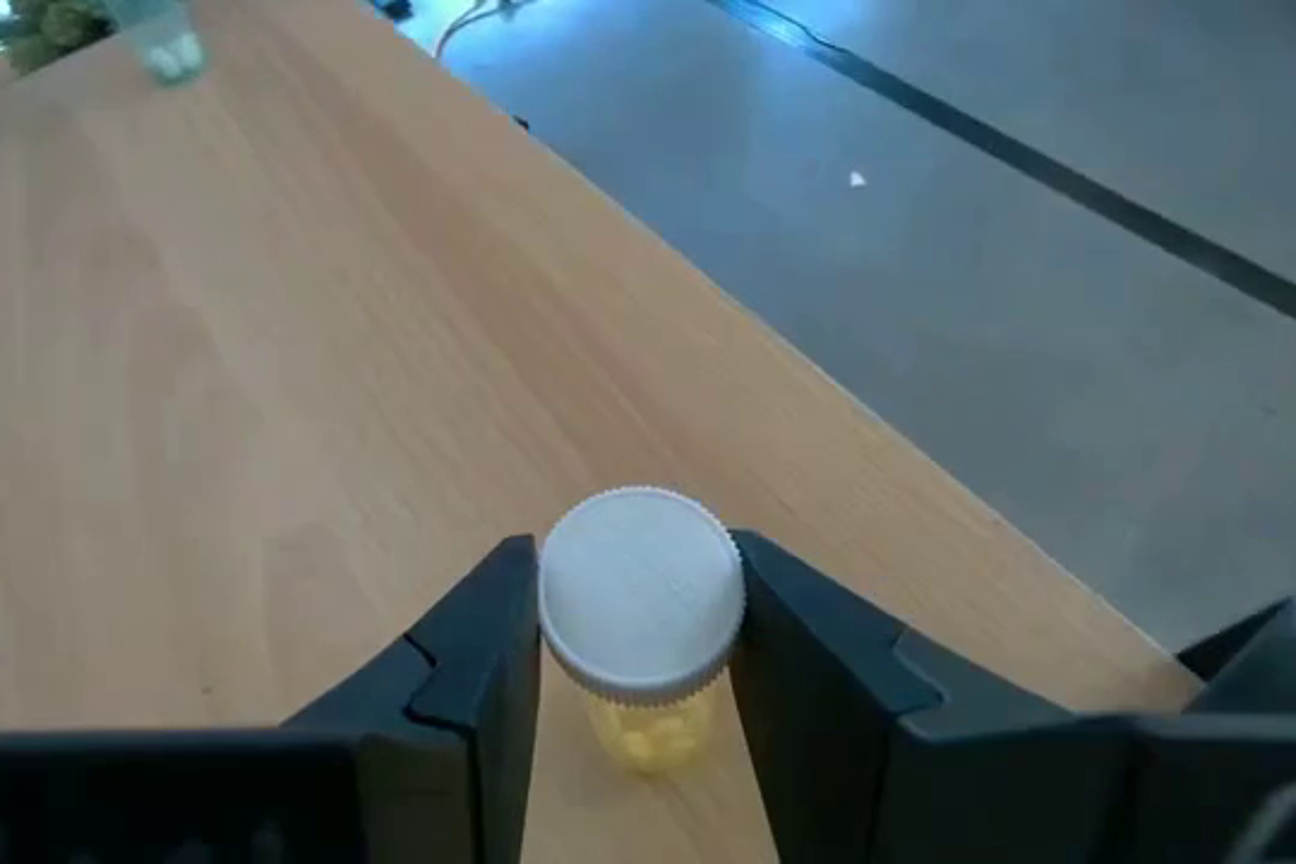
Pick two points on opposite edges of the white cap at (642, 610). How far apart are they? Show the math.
Actual size ≈ 2.7 cm
Edges: (642, 488), (642, 704)
Size in the image = 704 − 488 = 216 px
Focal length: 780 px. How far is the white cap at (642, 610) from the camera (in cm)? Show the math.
Depth = focal length × actual size ÷ size in the image = 780 × 2.7 ÷ 216 = 9.8 cm
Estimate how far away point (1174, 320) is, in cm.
131.1
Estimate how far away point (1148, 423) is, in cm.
121.6
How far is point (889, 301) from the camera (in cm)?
141.3
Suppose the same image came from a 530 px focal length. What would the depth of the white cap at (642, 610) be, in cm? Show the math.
Depth = focal length × actual size ÷ size in the image = 530 × 2.7 ÷ 216 = 6.6 cm
